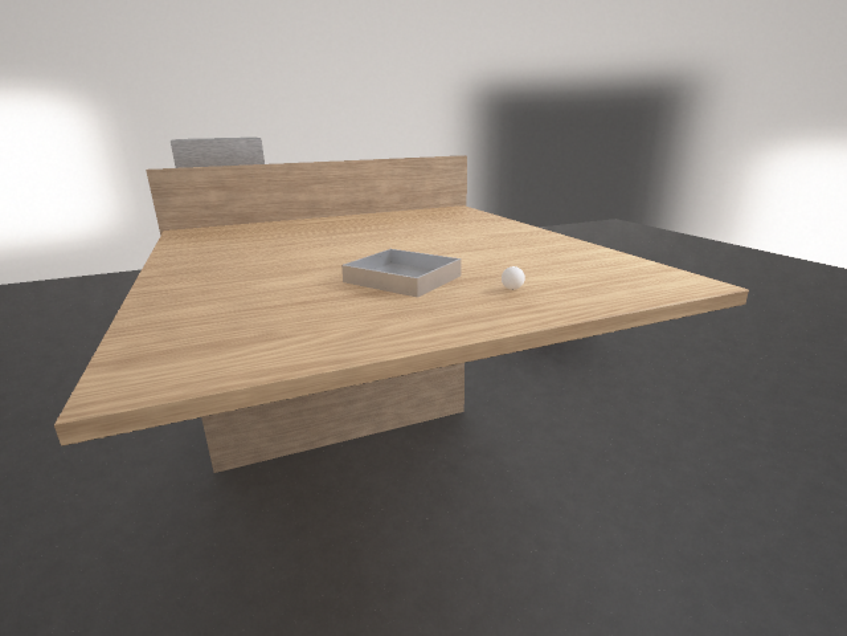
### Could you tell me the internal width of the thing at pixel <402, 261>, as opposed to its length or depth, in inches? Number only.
5.9

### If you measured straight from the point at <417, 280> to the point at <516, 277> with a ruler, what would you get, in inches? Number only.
7.1

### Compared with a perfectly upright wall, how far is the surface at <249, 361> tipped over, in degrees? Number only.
90

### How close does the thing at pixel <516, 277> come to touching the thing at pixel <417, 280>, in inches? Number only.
4.1

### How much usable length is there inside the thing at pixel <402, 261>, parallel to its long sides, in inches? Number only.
6.8

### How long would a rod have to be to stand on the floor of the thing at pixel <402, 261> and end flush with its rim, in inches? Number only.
1.2

